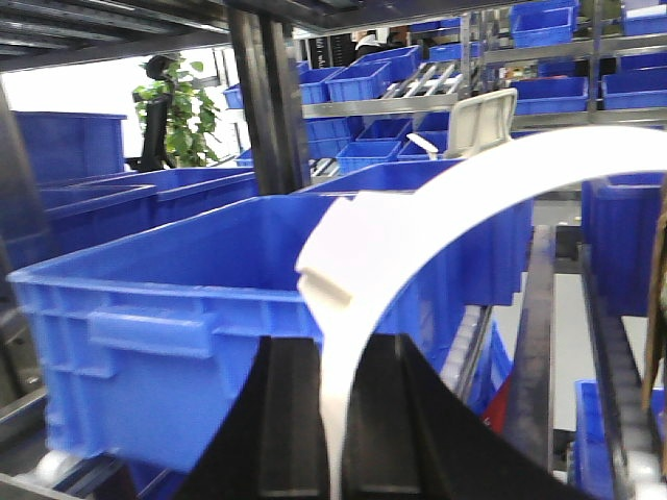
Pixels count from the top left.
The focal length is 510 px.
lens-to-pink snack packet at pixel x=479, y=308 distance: No pink snack packet in this image.
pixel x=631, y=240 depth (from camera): 63.3 centimeters.
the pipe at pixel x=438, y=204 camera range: 9.7 centimeters.
